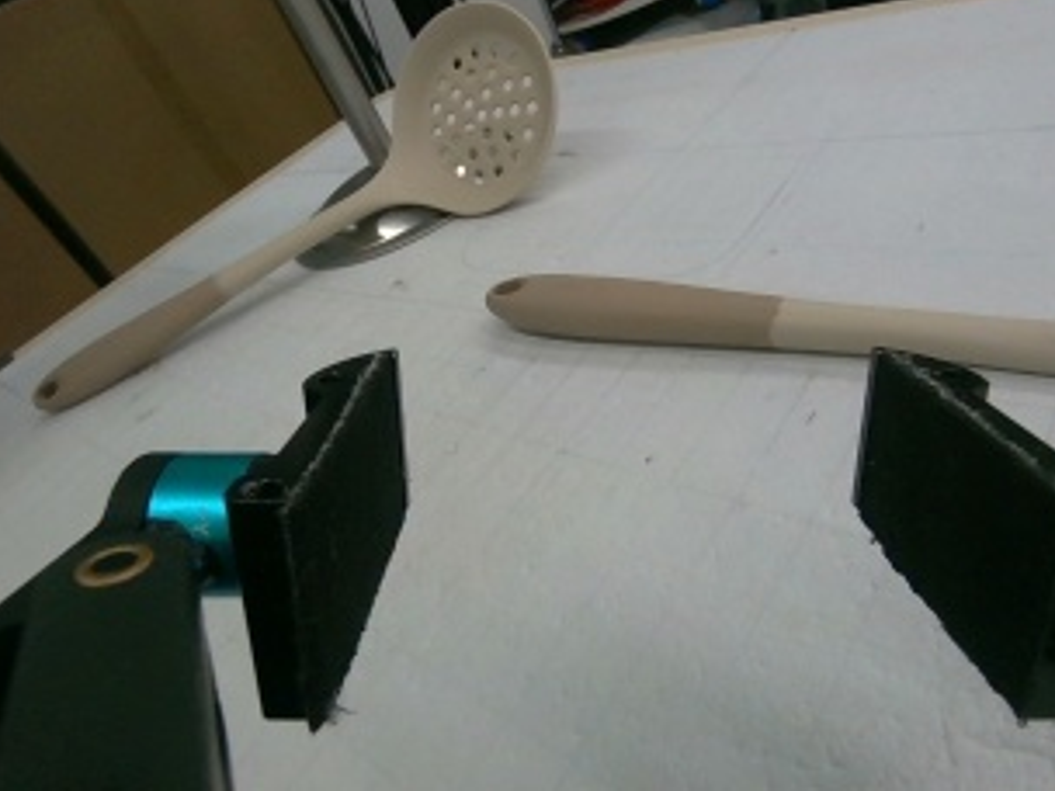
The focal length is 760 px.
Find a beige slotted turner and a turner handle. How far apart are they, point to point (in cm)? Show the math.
Beige slotted turner: pixel (477, 84), depth ≈ 38.4 cm
Turner handle: pixel (133, 345), depth ≈ 39.3 cm
Difference in the image plane ≈ 22.5 cm
Depth difference = 39.3 - 38.4 = 0.9 cm
Distance = √(difference in the image plane² + depth difference²) = √(22.5² + 0.9²) = 22.5 cm
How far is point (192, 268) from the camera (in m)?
0.511
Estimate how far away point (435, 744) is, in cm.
16.8
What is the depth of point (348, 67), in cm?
40.9
